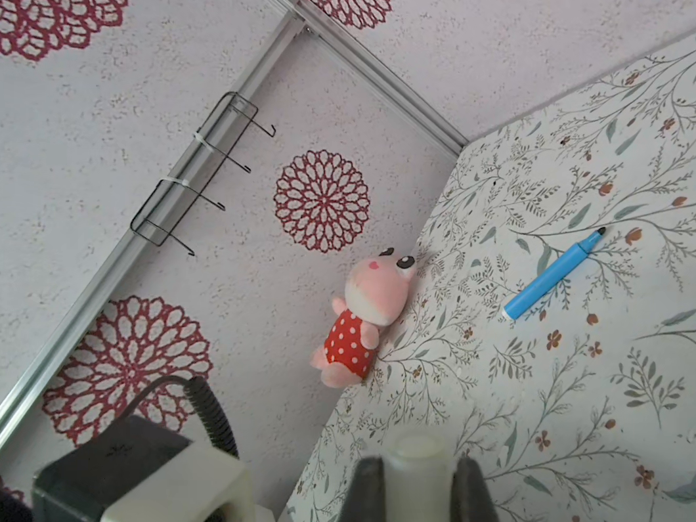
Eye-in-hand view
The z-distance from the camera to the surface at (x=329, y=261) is 793 mm.
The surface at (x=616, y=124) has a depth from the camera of 420 mm.
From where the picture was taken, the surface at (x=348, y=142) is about 809 mm away.
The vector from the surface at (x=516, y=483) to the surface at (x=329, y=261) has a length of 518 mm.
